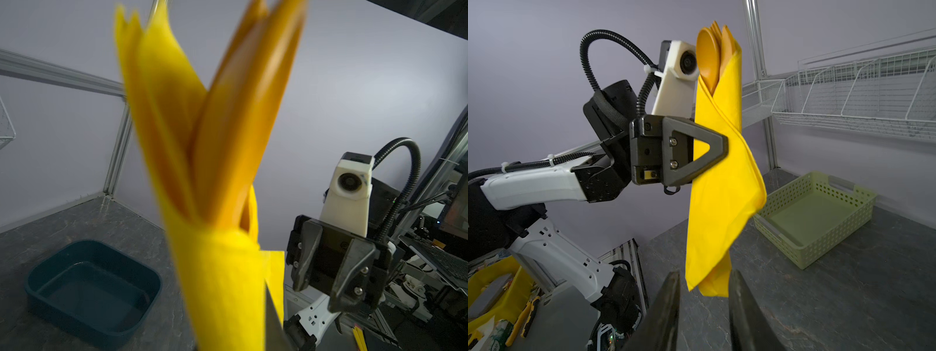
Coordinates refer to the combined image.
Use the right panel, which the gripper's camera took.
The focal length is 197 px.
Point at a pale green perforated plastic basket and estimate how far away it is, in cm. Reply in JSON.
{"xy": [815, 218], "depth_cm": 62.1}
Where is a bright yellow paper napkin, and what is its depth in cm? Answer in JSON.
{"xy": [722, 187], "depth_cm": 15.2}
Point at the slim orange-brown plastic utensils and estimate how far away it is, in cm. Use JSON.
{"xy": [708, 52], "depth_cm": 16.6}
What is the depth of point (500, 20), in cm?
50.2
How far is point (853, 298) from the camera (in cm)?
41.7
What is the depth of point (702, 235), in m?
0.161
